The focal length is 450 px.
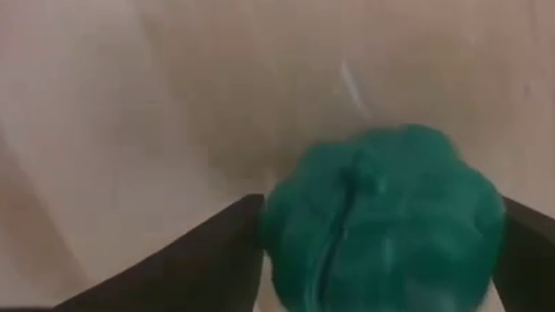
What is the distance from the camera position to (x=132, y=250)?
13.0 cm

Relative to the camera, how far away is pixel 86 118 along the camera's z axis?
0.372ft

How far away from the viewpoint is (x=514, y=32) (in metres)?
0.099

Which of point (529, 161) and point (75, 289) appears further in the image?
point (75, 289)

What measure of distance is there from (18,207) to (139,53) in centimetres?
5.3

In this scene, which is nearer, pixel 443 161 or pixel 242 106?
pixel 443 161

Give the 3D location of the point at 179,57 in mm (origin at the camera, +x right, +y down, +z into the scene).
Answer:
(-22, -23, 106)

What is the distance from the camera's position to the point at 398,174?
8.6 centimetres

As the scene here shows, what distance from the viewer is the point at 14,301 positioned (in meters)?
0.138

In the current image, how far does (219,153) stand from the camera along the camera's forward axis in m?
0.116

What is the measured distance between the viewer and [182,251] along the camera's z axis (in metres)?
0.077

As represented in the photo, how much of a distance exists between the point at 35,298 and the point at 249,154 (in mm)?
76

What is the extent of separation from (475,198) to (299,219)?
0.034 m

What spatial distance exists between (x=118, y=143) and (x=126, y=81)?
0.016 meters

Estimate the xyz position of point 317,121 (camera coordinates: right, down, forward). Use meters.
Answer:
(0.010, -0.009, 0.111)

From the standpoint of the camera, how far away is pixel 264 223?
0.318 ft

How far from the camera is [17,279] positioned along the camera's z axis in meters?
0.135

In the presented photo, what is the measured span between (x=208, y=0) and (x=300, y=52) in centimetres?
2.3

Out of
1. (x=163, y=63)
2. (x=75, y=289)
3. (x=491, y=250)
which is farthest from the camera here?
(x=75, y=289)

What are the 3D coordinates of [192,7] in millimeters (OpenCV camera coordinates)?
(-19, -33, 101)

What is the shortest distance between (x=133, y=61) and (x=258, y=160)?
0.122 feet

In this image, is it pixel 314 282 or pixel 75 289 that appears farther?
pixel 75 289

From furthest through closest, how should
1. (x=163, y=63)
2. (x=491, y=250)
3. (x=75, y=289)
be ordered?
(x=75, y=289) > (x=163, y=63) > (x=491, y=250)
